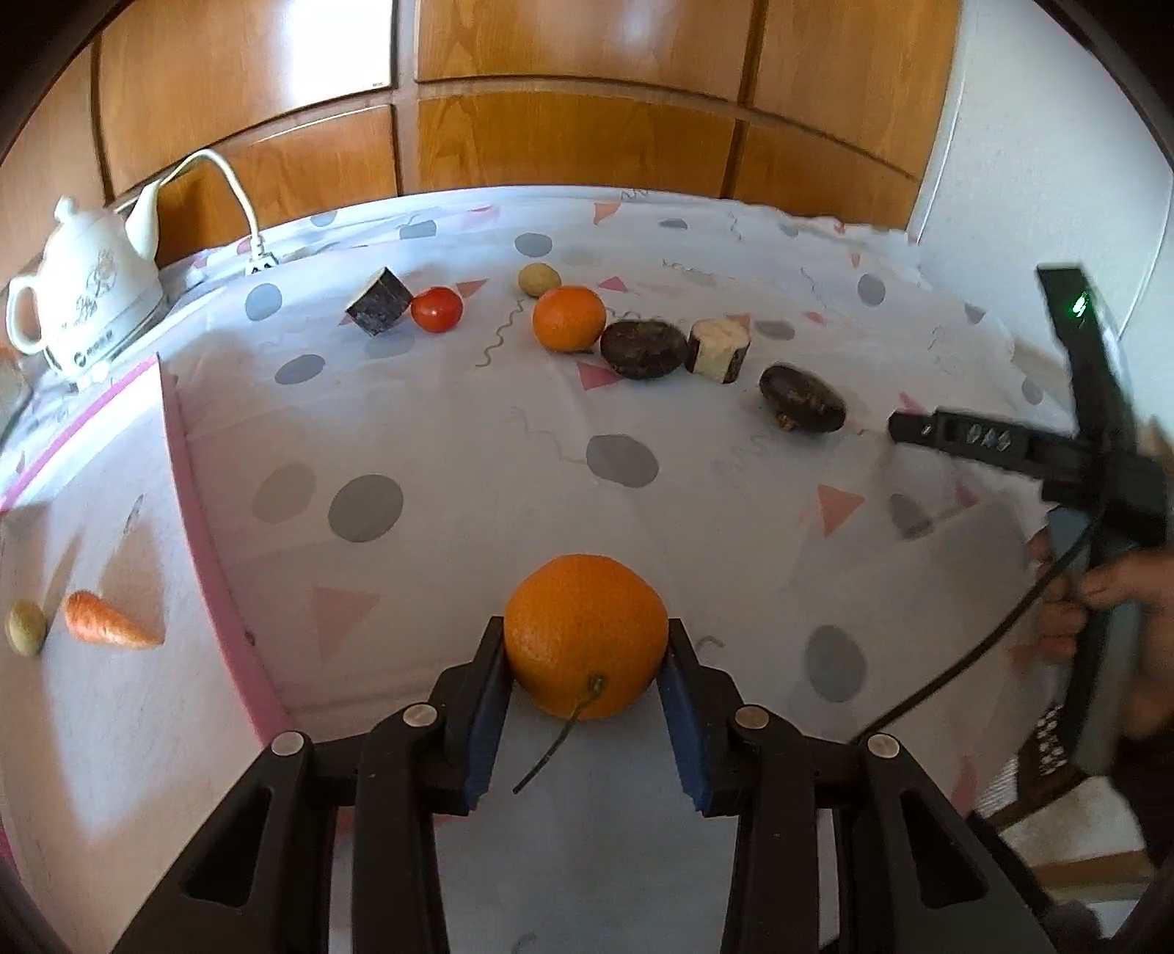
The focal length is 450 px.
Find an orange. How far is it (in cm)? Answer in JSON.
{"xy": [580, 621], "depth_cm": 9.6}
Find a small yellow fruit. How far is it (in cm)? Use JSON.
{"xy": [536, 279], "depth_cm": 26.4}
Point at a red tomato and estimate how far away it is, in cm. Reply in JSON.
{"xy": [438, 310], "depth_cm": 22.6}
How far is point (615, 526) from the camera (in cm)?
16.1
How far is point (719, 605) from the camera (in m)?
0.144
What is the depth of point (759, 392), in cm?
22.9
